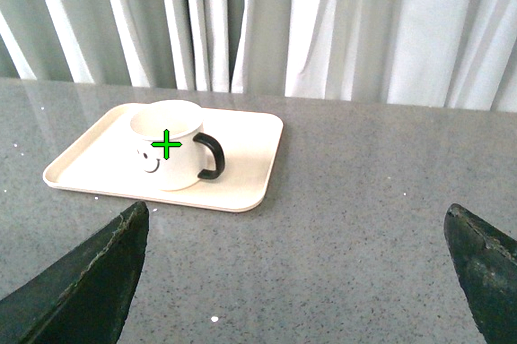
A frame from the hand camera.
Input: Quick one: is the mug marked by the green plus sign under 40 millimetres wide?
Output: no
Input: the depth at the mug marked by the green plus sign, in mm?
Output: 419 millimetres
